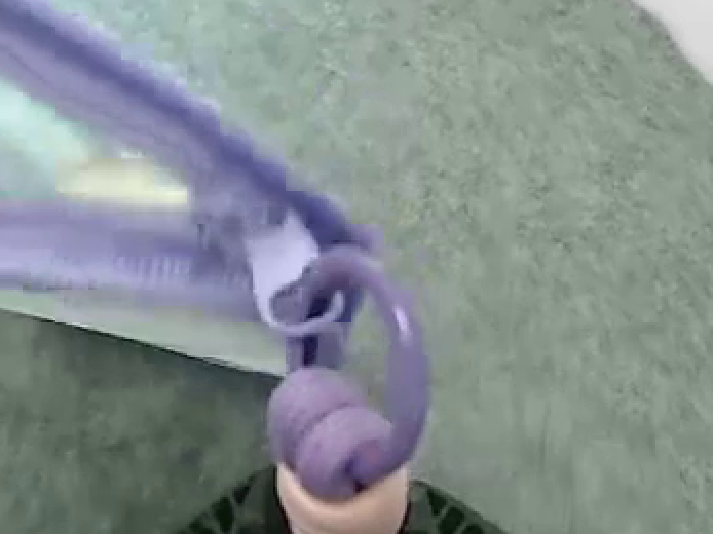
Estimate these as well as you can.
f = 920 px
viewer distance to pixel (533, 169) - 389 millimetres
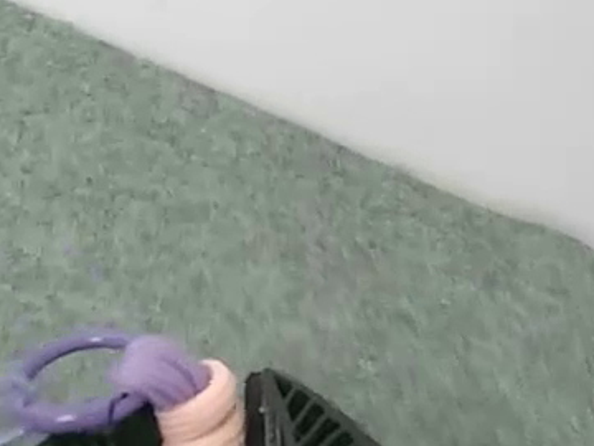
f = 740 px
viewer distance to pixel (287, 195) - 402 millimetres
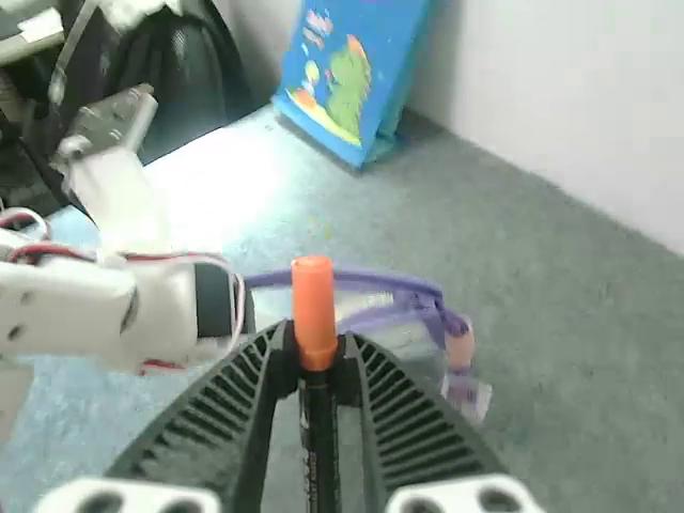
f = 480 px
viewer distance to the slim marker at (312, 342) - 125 millimetres
